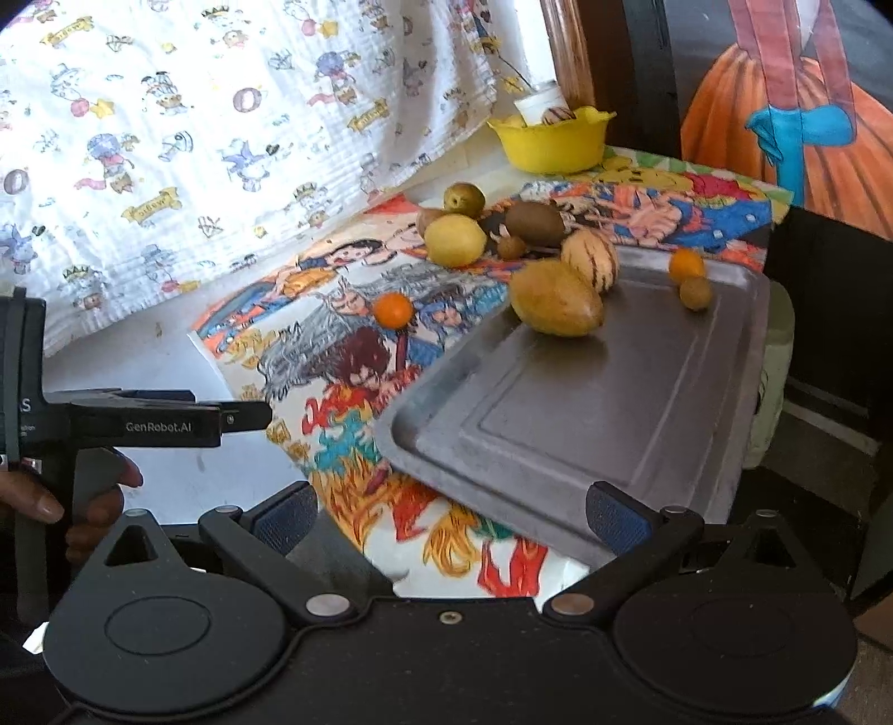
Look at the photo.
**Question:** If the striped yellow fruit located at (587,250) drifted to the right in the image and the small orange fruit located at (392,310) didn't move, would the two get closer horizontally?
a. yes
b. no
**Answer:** b.

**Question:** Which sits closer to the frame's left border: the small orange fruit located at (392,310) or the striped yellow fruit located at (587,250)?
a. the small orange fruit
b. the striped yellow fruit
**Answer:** a.

